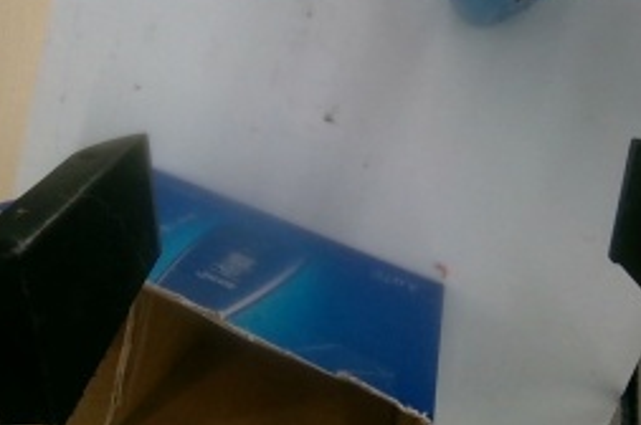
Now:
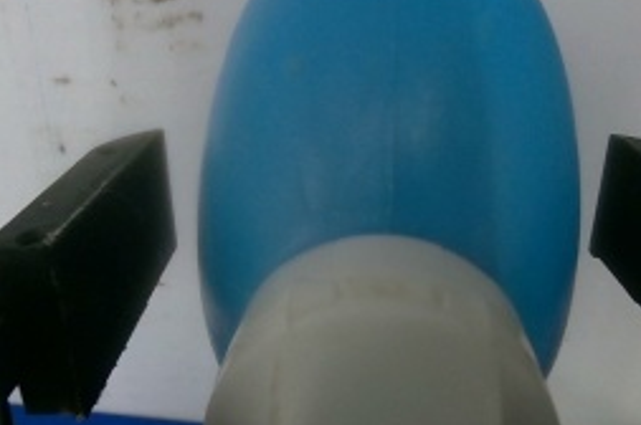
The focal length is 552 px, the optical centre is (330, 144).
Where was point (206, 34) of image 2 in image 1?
out of view
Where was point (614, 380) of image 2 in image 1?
[619, 282]
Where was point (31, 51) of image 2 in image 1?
out of view
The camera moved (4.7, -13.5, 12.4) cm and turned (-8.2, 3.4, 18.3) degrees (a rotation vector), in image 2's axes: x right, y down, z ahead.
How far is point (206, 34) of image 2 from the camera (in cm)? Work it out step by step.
Same point in image 1: out of view, so can't triangulate
Estimated depth ≈ 22.6 cm
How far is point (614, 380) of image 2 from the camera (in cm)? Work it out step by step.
Same point in image 1: (619, 282)
Lens distortion: small
Corrected for the turn = (619, 282) rotated by (8.2, -3.4, -18.3) degrees = (590, 111)
Disparity in y = 111 - 380 = -269 px
Pixels from centre = 111 - 144 = -33 px
Depth = (focal length * move down - pixels from centre * move ahead) / disparity = (552 * (-13.5) - (-33) * 12.4) / (-269) = (-7452 - (-409.2)) / (-269) = -7042.8 / (-269) = 26.2 cm
